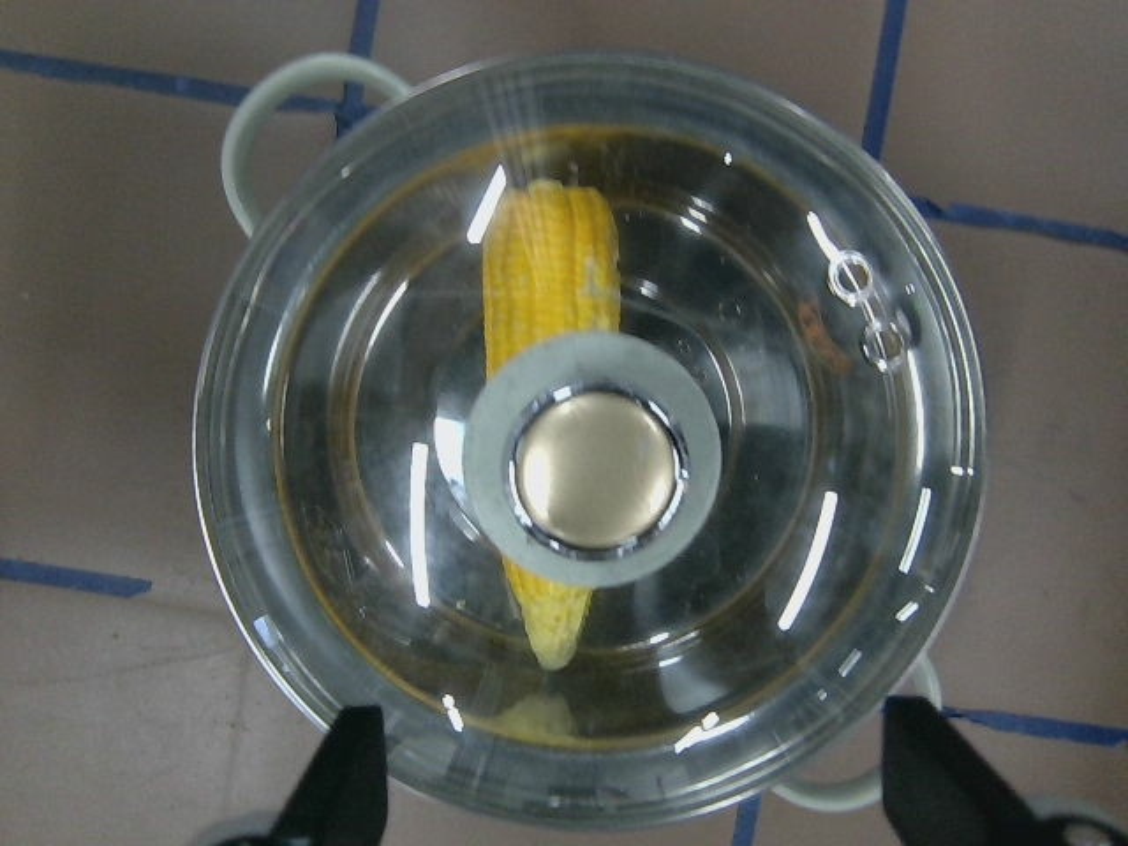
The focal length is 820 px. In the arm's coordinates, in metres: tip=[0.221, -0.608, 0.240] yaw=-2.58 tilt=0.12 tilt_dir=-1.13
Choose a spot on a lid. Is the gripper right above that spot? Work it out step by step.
Lid: pixel (829, 529)
Going straight down, the gripper lands at: (587, 549)
Offset right in the picture ≈ 0.086 m
Offset up in the picture ≈ 0.019 m
Picture right, in the arm's axes = (cos(yaw), sin(yaw)) = (cos(-2.58), sin(-2.58)) = (-0.846, -0.533)
Picture up, in the arm's axes = (-sin(yaw), cos(yaw)) = (0.533, -0.846)
Move = offset right · picture right + offset up · picture up = 0.086 · (-0.846, -0.533) + 0.019 · (0.533, -0.846) = (-0.063, -0.062) m
New position = tip + move = (0.221, -0.608) + (-0.063, -0.062) = (0.158, -0.670) m
Distance to move = √((-0.063)² + (-0.062)²) = 0.088 m
Lined up (within 0.02 m)? 0.088 ≥ 0.02, so no
